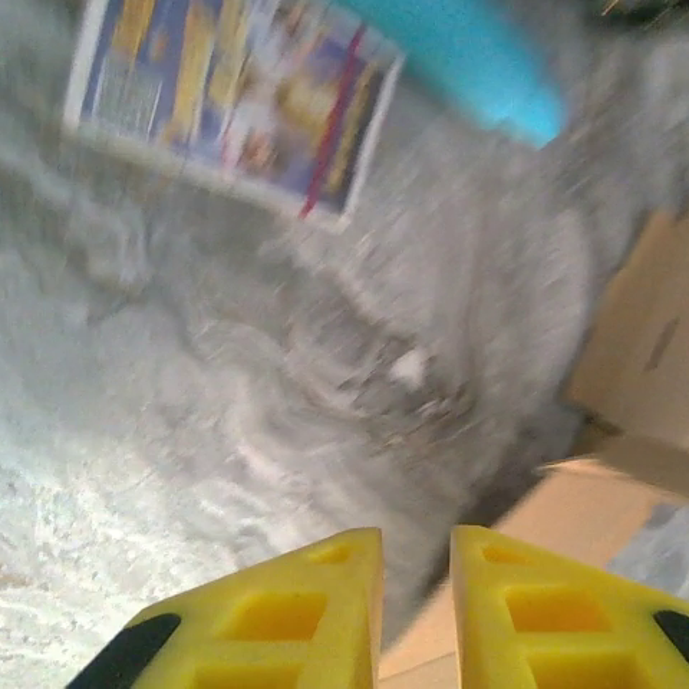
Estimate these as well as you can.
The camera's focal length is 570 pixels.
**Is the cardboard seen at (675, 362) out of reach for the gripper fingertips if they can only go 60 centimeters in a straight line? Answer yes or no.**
no

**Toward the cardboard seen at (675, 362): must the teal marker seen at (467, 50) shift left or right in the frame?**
right

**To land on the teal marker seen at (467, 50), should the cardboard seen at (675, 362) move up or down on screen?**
up

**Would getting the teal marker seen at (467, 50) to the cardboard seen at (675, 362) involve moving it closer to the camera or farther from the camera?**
farther

